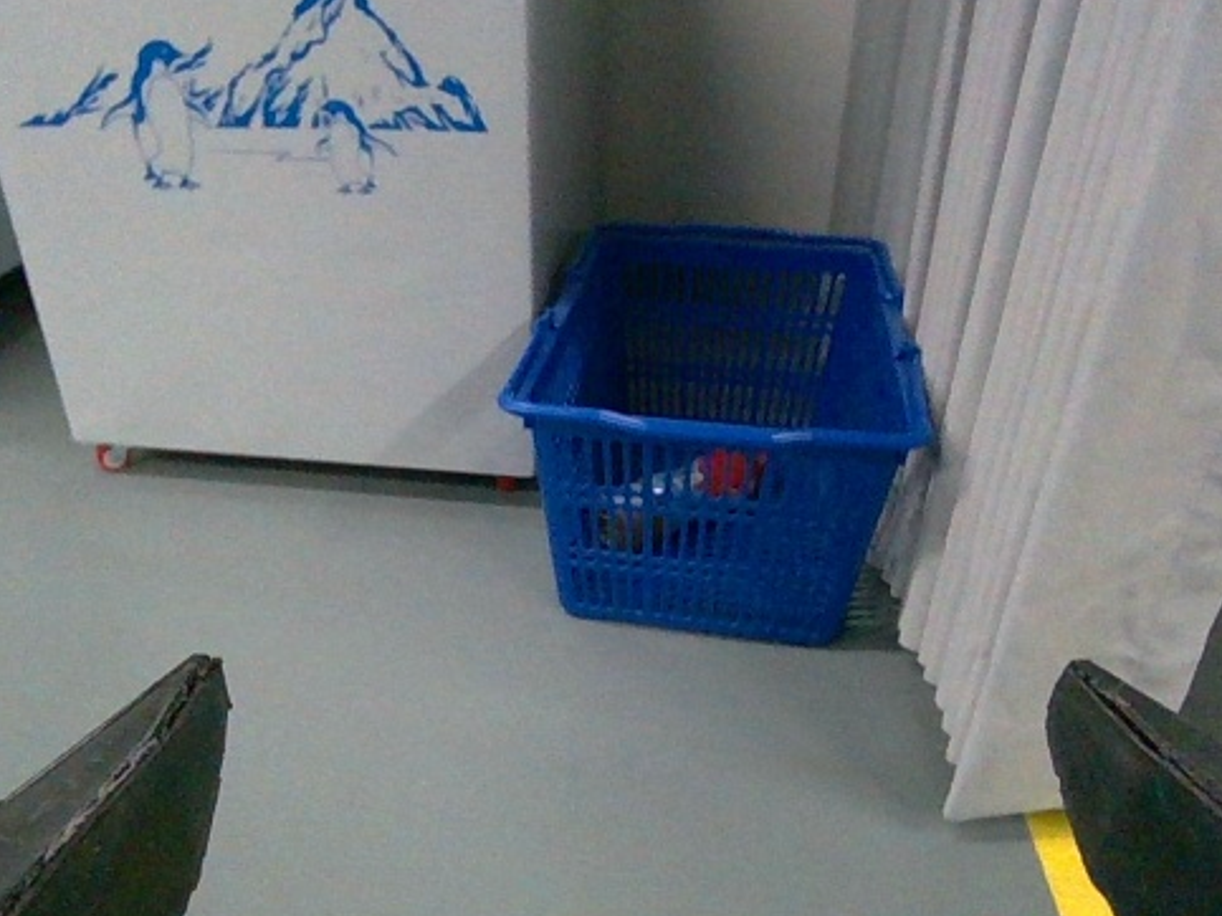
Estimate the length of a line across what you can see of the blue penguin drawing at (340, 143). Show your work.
Physical size ≈ 7.1 cm
Edges: (316, 117), (375, 180)
Apparent size = √((375 - 316)² + (180 - 117)²) = 86 px
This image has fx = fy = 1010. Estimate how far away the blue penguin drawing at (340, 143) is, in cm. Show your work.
Depth = focal length · physical size / apparent size = 1010 · 7.1 / 86 = 83.4 cm
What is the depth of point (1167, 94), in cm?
47.7
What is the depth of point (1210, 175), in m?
0.48
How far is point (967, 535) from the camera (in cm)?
71.6
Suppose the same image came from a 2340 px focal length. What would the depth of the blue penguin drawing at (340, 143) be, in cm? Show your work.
Depth = focal length · physical size / apparent size = 2340 · 7.1 / 86 = 193.2 cm
